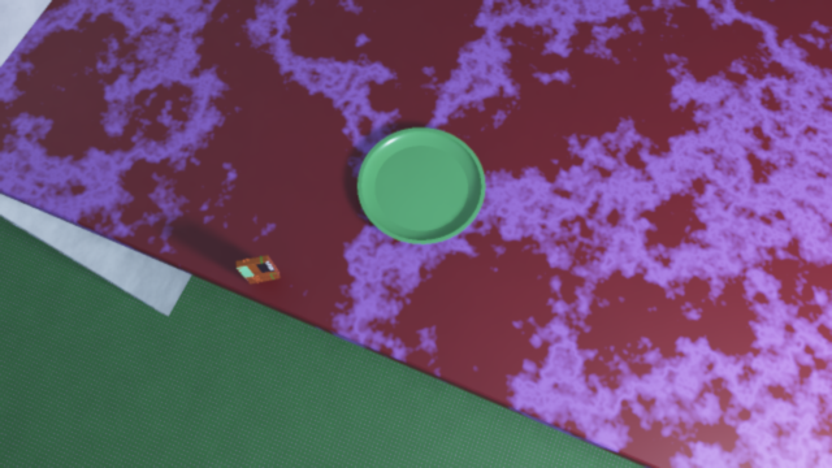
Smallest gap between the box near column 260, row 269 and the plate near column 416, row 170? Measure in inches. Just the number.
5
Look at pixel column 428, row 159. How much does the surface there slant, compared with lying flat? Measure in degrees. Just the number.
0
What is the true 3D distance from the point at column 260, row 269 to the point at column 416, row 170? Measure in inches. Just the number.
8
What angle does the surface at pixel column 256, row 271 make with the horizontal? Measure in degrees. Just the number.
89
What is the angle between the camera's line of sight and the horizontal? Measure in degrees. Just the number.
70
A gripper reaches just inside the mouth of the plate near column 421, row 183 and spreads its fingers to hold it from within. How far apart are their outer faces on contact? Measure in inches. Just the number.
5
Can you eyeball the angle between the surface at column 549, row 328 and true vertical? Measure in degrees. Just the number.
90
